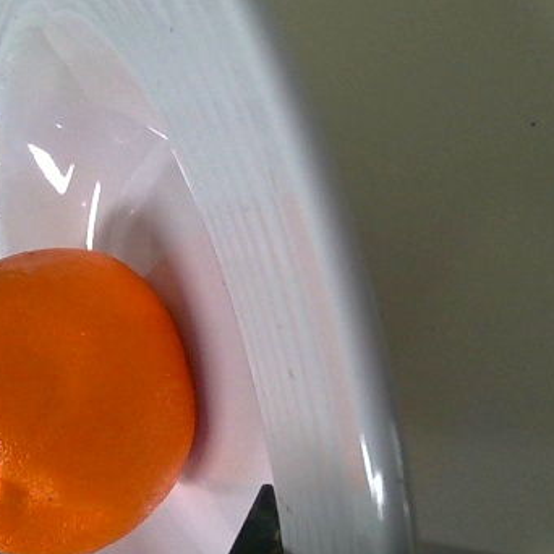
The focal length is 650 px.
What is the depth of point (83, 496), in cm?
13.1
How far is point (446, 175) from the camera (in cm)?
12.8
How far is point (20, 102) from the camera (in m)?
0.160
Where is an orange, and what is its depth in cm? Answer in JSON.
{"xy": [57, 376], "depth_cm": 12.7}
